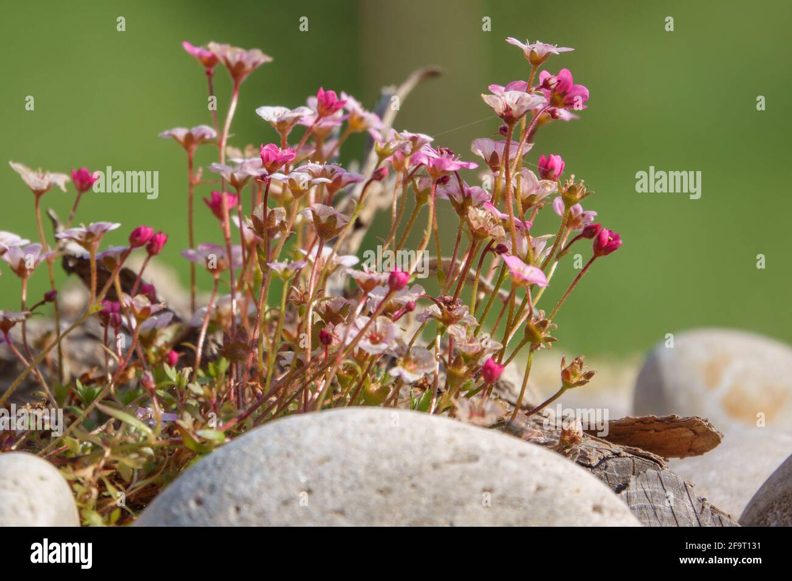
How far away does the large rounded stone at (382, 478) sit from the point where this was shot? ~209 mm.
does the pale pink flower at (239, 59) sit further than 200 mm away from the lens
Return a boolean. True
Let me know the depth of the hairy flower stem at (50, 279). ~277 mm.
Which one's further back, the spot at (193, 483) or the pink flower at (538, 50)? The pink flower at (538, 50).
